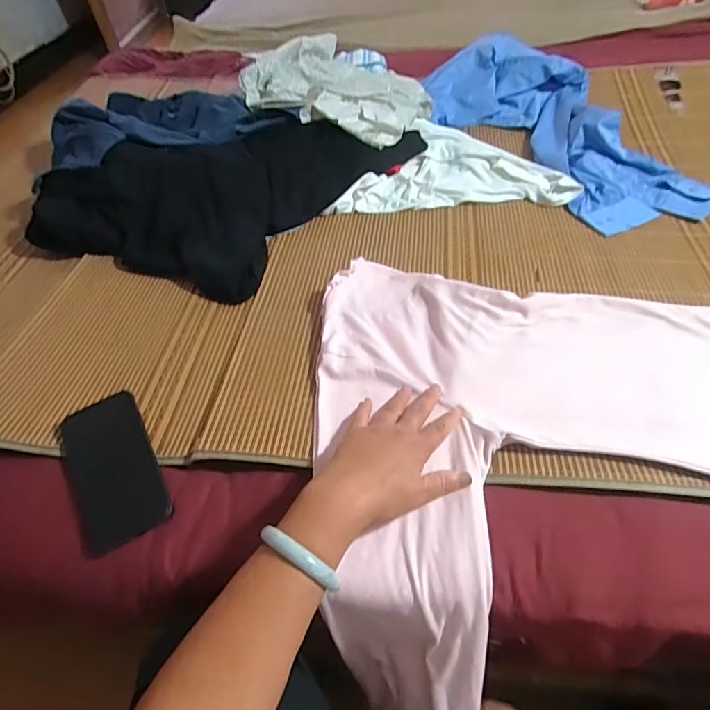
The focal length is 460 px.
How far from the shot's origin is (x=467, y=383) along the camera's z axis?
520 mm

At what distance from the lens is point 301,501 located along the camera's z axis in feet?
1.22

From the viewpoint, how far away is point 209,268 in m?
0.66

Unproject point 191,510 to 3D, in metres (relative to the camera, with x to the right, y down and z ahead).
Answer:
(-0.162, 0.155, 0.457)

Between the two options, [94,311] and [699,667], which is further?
[94,311]

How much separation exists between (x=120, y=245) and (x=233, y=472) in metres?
0.44

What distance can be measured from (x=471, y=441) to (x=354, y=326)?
20.9 centimetres

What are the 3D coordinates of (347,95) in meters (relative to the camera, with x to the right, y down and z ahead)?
(-0.015, -0.528, 0.938)

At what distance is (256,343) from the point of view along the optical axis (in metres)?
0.59

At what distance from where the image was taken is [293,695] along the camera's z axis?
1.298 feet

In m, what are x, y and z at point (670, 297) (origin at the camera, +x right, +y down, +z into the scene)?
(0.424, -0.077, 0.619)

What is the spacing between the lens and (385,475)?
391 millimetres

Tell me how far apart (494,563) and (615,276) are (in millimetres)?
452

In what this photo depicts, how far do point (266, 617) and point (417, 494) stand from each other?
0.500 ft

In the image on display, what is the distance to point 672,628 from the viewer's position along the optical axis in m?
0.38

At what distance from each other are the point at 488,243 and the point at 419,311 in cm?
19.3

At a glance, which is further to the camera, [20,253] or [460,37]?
[460,37]

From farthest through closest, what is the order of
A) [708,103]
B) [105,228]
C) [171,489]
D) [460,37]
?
[460,37]
[708,103]
[105,228]
[171,489]

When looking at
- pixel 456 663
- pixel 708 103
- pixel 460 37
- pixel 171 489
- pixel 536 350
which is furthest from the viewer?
pixel 460 37

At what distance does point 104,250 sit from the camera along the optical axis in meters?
0.71

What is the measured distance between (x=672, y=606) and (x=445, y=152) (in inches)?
29.76

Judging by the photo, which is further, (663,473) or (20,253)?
(20,253)

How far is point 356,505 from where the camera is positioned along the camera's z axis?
1.189 ft
